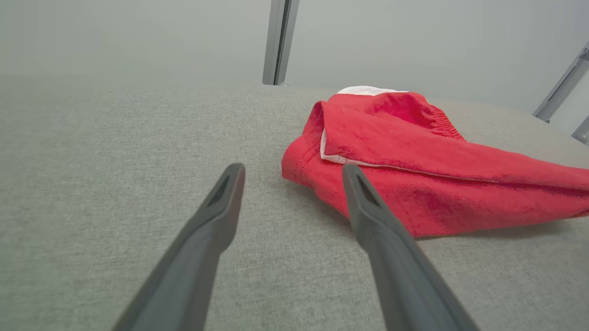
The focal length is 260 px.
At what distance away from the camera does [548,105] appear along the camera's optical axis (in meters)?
0.900

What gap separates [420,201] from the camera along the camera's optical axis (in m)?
0.187

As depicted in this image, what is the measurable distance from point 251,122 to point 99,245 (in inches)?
6.73

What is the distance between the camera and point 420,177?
0.615 ft

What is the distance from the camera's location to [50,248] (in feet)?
0.481

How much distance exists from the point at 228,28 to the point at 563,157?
66.3 cm

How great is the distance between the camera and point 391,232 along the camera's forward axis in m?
0.073

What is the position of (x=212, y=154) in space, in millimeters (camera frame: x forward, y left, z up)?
(227, 71, 10)

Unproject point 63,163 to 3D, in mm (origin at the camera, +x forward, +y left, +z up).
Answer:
(194, 173, 1)

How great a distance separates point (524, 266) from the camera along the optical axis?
0.195 metres

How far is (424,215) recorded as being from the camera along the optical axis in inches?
7.52

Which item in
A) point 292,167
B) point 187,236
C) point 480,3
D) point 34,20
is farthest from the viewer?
point 480,3

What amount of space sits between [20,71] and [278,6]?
588 mm

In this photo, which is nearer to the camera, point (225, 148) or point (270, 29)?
point (225, 148)

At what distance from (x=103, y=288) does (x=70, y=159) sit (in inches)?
4.66

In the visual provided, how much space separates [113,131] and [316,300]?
0.725ft

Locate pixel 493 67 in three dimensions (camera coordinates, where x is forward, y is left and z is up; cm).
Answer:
(78.4, -63.8, 31.4)

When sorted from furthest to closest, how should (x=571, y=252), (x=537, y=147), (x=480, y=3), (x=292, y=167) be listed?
1. (x=480, y=3)
2. (x=537, y=147)
3. (x=571, y=252)
4. (x=292, y=167)

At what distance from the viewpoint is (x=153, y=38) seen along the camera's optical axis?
55.9 centimetres

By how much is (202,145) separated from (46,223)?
4.57 inches

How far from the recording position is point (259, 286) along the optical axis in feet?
0.497

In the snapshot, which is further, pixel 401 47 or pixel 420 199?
pixel 401 47

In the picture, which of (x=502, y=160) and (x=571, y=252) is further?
(x=571, y=252)
